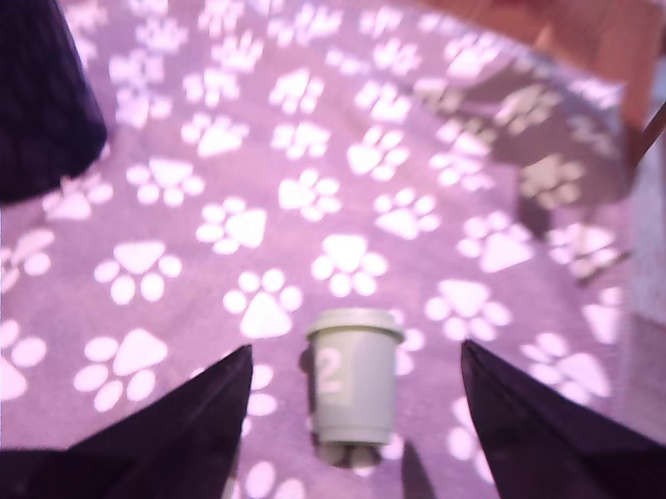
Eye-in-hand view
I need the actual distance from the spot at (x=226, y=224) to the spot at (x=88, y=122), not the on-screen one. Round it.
0.06 m
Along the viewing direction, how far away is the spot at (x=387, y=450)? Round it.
0.15 m
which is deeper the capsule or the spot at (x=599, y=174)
the spot at (x=599, y=174)
